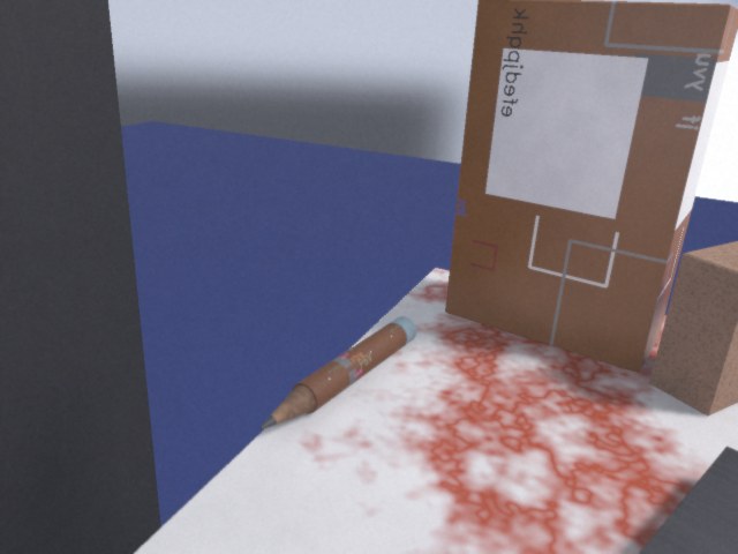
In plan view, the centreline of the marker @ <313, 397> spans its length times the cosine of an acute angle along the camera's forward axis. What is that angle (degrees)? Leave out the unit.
33

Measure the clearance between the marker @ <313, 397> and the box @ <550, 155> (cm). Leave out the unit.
4.4

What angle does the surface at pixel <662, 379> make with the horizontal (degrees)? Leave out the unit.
90

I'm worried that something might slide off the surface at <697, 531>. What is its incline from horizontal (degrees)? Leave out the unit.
0

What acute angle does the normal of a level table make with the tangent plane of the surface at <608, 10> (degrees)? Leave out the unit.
0

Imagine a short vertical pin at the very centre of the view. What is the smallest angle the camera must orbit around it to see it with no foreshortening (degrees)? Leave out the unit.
22

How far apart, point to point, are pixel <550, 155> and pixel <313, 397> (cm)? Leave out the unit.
16.3

